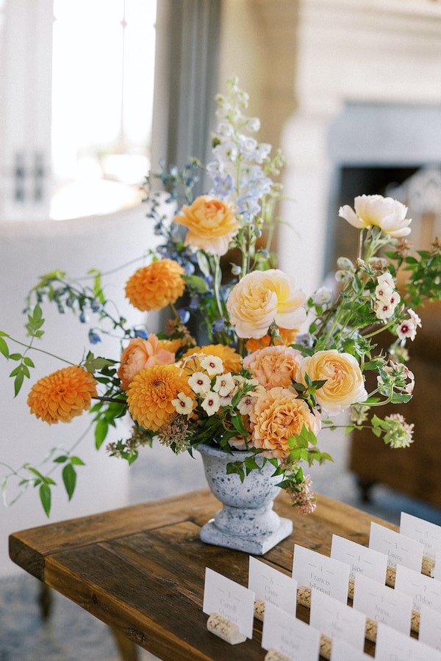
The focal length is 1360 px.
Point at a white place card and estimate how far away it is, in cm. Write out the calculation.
Pixel: (229, 601)
Edge pixels: (205, 569), (252, 637)
Apparent size = √((252 - 205)² + (637 - 569)²) = 83 px
Physical size ≈ 9.7 cm
Distance from the camera = focal length · physical size / apparent size = 1360 · 9.7 / 83 = 158.9 cm
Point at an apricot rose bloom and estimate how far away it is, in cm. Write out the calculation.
Pixel: (265, 303)
Edge pixels: (228, 311), (304, 295)
Apparent size = √((304 - 228)² + (311 - 295)²) = 78 px
Physical size ≈ 9.5 cm
Distance from the camera = focal length · physical size / apparent size = 1360 · 9.5 / 78 = 165.6 cm
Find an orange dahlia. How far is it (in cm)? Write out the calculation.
Pixel: (62, 394)
Edge pixels: (31, 410), (94, 379)
Apparent size = √((94 - 31)² + (410 - 379)²) = 70 px
Physical size ≈ 8.8 cm
Distance from the camera = focal length · physical size / apparent size = 1360 · 8.8 / 70 = 171.0 cm
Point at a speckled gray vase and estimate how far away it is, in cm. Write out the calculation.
Pixel: (242, 504)
Edge pixels: (215, 447), (262, 553)
Apparent size = √((262 - 215)² + (553 - 447)²) = 116 px
Physical size ≈ 15.6 cm
Distance from the camera = focal length · physical size / apparent size = 1360 · 15.6 / 116 = 182.9 cm
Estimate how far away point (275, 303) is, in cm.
164.7
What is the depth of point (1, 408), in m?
2.343
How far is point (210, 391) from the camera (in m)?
1.652
